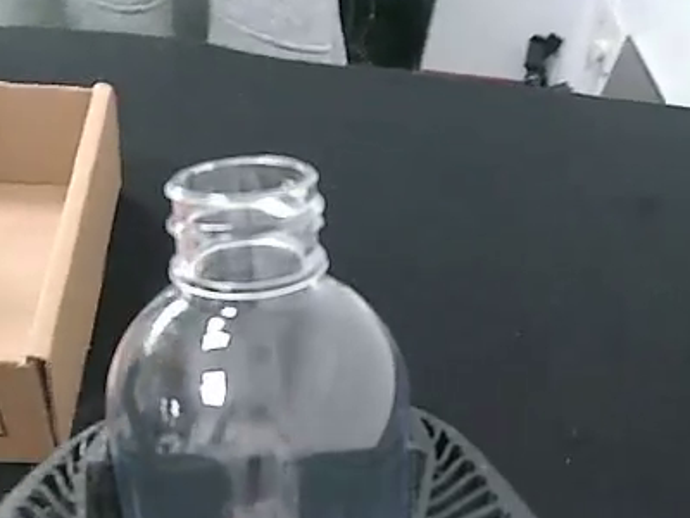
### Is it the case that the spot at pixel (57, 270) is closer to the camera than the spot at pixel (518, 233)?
yes

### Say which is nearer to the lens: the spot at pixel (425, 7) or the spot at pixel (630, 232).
the spot at pixel (630, 232)

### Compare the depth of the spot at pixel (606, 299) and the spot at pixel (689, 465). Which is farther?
the spot at pixel (606, 299)

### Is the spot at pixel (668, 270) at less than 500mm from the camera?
yes

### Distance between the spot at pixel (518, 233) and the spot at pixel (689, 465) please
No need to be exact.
about 116mm

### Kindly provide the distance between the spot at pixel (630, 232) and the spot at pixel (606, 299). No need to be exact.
about 47mm

